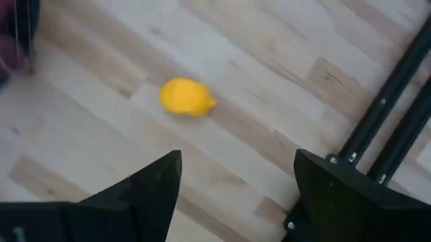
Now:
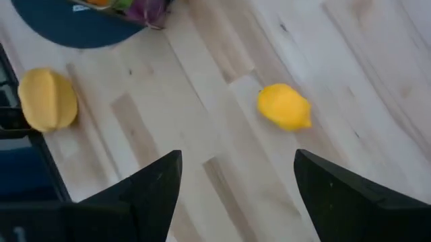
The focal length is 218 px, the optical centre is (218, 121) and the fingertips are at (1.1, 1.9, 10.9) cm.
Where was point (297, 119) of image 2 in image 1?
[202, 102]
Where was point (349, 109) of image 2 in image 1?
[240, 78]
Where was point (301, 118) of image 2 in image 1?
[205, 100]
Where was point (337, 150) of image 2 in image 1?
[252, 117]
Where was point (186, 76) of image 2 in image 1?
[82, 109]
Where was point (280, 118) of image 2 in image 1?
[188, 107]
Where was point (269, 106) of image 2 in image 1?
[173, 101]
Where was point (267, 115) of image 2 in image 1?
[175, 109]
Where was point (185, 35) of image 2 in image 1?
[64, 71]
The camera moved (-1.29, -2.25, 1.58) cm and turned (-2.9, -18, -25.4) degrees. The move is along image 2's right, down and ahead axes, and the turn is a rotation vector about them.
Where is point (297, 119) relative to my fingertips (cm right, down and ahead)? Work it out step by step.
Same point in image 1: (202, 102)
Lens distortion: small
Corrected for the turn = (202, 102) rotated by (2.9, 18, 25.4) degrees = (282, 101)
Disparity in y = 101 - 119 = -18 px
Pixels from centre = 101 - 121 = -20 px
Depth = (focal length * move down - pixels from centre * move ahead) / disparity = (218 * (-2.25) - (-20) * 1.58) / (-18) = (-490.5 - (-31.6)) / (-18) = -458.9 / (-18) = 25.5 cm
Right of the camera = (x - centre x) * depth / focal length = (297 - 218) * 25.5 / 218 = 9.2 cm
Down from the camera = (y - centre y) * depth / focal length = (119 - 121) * 25.5 / 218 = -0.2 cm
Offset = (right, down, depth) - fingertips = (9.2, -0.2, 25.5) - (1.1, 1.9, 10.9) = (8.1, -2.1, 14.6) cm
Between the fingers? no
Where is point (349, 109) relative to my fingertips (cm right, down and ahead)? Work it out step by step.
Same point in image 1: (240, 78)
Lens distortion: small
Corrected for the turn = (240, 78) rotated by (2.9, 18, 25.4) degrees = (334, 93)
Disparity in y = 93 - 109 = -16 px
Pixels from centre = 93 - 121 = -28 px
Depth = (focal length * move down - pixels from centre * move ahead) / disparity = (218 * (-2.25) - (-28) * 1.58) / (-16) = (-490.5 - (-44.24)) / (-16) = -446.26 / (-16) = 27.9 cm
Right of the camera = (x - centre x) * depth / focal length = (349 - 218) * 27.9 / 218 = 16.8 cm
Down from the camera = (y - centre y) * depth / focal length = (109 - 121) * 27.9 / 218 = -1.5 cm
Offset = (right, down, depth) - fingertips = (16.8, -1.5, 27.9) - (1.1, 1.9, 10.9) = (15.7, -3.4, 17.0) cm
Between the fingers? no
